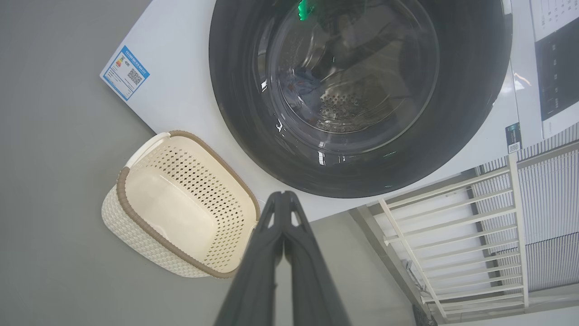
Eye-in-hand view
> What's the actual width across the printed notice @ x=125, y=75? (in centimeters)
7.1 centimetres
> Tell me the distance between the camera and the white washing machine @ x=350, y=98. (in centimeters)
42.7 centimetres
